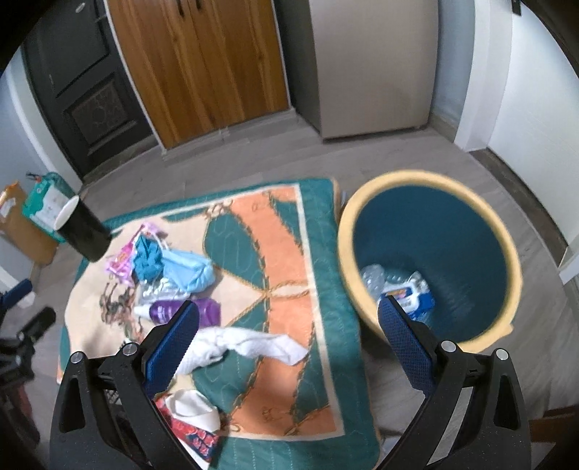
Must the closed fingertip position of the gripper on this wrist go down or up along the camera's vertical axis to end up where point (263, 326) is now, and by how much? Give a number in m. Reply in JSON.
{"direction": "down", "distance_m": 0.055}

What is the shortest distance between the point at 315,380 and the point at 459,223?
1.005 ft

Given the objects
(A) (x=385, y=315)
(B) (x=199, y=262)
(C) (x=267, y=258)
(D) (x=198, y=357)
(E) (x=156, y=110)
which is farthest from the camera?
(E) (x=156, y=110)

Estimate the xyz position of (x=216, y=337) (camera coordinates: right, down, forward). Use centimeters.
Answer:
(-7.3, 9.7, 19.7)

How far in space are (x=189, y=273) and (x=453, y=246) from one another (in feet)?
1.31

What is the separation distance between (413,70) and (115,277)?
1.10m

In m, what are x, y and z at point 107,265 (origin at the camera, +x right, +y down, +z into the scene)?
(-0.279, 0.040, 0.255)

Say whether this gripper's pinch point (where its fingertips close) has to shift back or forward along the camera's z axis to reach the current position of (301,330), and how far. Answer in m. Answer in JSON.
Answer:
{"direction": "forward", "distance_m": 0.082}

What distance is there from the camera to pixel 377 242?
35.6 centimetres

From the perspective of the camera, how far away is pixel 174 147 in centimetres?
84.5

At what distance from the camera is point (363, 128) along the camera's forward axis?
29.97 inches

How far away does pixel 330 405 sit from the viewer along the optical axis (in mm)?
159

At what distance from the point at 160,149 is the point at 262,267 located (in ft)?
3.87

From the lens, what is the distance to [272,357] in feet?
0.65

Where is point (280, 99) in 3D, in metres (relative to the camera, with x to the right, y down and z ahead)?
(-0.039, -0.599, 0.823)

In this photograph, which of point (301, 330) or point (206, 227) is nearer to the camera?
point (301, 330)

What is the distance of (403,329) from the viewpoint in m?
0.08

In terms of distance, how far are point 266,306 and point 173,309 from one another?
4.13 inches

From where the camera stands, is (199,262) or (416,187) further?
(416,187)

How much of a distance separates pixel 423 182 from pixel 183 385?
0.41 metres

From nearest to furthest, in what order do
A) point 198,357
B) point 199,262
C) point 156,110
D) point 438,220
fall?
point 198,357 < point 199,262 < point 438,220 < point 156,110

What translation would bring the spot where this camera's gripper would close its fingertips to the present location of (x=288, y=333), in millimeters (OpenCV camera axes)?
(-3, 58, 82)

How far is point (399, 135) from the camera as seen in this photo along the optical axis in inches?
31.59

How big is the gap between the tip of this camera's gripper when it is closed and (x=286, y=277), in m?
0.12

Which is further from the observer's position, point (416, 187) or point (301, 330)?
point (416, 187)

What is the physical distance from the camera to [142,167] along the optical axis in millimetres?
970

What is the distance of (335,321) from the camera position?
20.9 centimetres
